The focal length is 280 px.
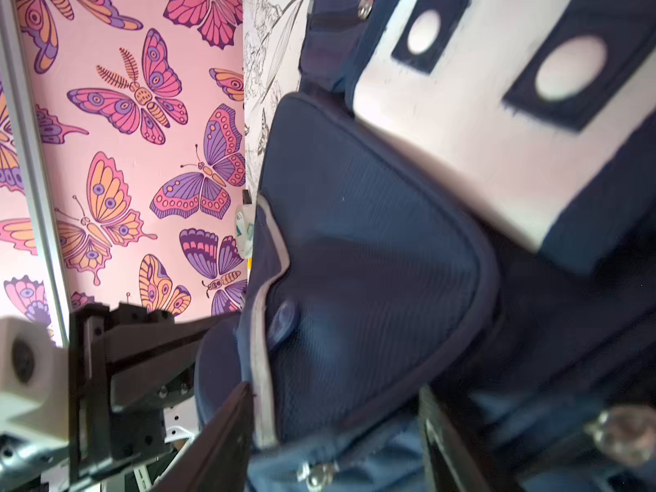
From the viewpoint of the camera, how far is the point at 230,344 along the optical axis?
161 mm

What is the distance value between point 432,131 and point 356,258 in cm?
6.1

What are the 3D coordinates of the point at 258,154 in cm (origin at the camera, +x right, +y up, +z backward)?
(-14.5, 17.9, -57.7)

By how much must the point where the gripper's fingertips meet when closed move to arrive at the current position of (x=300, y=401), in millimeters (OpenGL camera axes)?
(-10, -4, -5)

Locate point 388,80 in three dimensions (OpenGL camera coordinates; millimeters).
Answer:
(28, 71, -126)

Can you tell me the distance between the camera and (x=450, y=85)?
4.05 inches

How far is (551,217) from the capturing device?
0.255 feet

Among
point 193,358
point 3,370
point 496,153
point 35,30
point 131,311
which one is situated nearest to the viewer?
point 496,153

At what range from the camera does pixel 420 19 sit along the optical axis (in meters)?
0.112

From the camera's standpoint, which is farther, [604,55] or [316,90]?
[316,90]

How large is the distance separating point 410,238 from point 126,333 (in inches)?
7.25

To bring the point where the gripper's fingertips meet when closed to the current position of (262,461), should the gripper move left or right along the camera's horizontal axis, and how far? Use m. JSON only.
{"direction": "left", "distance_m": 0.022}

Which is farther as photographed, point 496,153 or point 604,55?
point 496,153

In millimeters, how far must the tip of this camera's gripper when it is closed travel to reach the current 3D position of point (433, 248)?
62

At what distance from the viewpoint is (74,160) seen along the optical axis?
22.19 inches

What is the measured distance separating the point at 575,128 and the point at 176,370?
21.7 cm

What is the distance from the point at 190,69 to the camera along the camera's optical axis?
62.3 cm

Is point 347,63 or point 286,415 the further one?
point 347,63

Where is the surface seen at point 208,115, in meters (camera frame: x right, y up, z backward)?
(-0.286, 0.294, -0.664)

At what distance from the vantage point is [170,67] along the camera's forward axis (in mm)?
602

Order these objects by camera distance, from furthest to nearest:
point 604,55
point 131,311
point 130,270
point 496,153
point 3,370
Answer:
point 130,270
point 131,311
point 3,370
point 496,153
point 604,55

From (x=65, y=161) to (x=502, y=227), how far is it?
0.761m

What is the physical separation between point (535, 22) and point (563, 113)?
0.029m

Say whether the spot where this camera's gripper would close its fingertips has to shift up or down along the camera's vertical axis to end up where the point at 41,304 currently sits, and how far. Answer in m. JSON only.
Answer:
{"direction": "down", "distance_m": 0.067}

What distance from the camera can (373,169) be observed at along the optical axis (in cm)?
12.9

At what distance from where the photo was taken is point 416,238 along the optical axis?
109 mm

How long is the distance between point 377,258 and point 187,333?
14.1 centimetres
